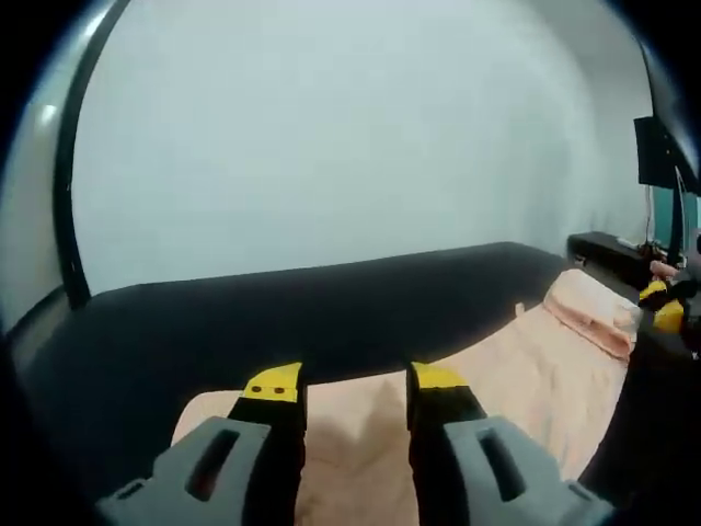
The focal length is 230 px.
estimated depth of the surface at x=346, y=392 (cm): 15.3
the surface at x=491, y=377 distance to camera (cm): 14.9
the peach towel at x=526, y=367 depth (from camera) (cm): 14.9
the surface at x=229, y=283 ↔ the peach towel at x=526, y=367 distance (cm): 43.1
